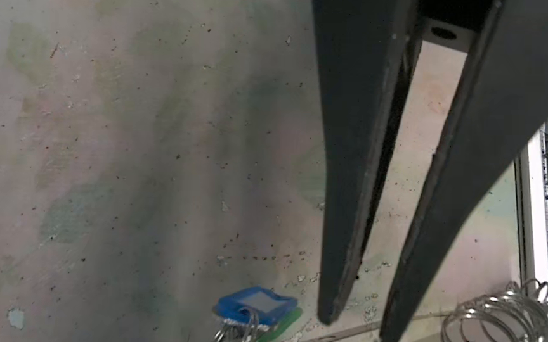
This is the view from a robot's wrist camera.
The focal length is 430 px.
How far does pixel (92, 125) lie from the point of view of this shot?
It's roughly 31.7 cm from the lens.
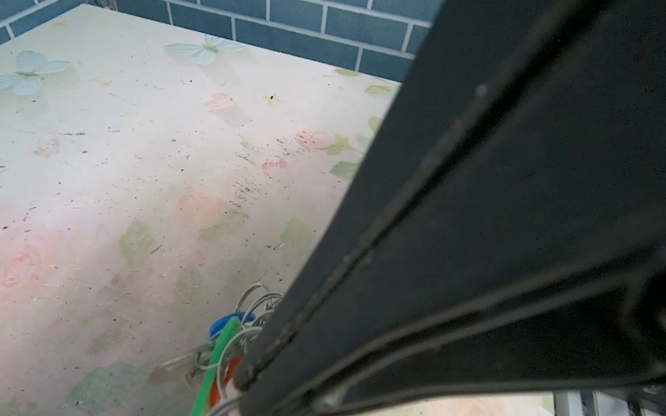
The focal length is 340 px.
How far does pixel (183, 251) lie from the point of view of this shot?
It's roughly 27.2 cm from the lens.
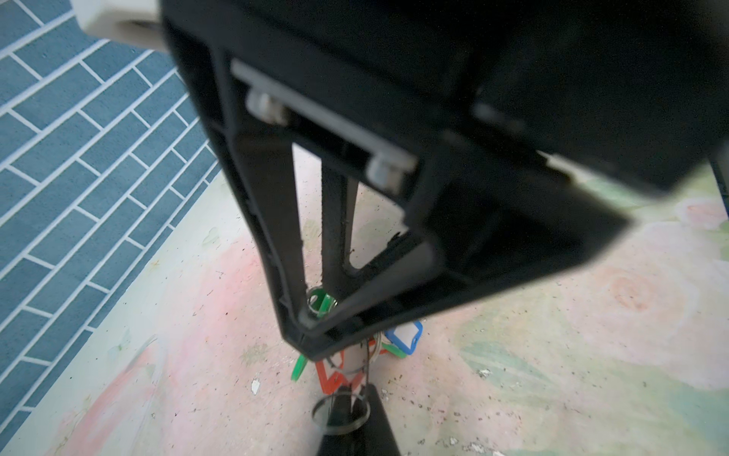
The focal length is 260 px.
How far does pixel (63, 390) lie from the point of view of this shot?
It's roughly 38.3 cm from the lens.
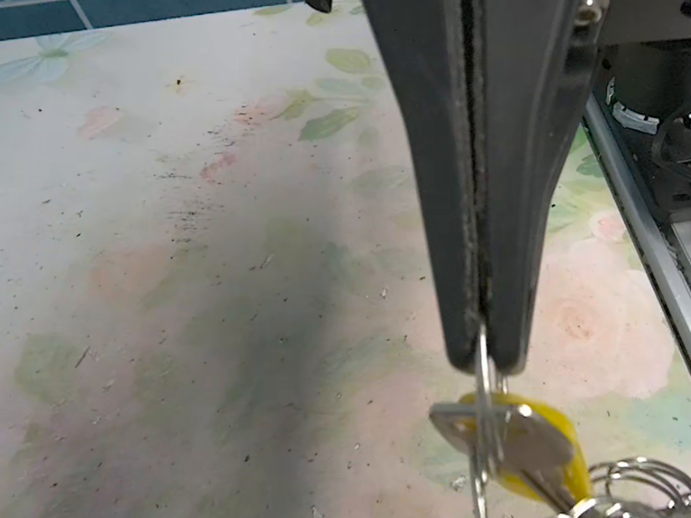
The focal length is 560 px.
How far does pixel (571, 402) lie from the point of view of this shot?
It's roughly 25.9 cm from the lens.
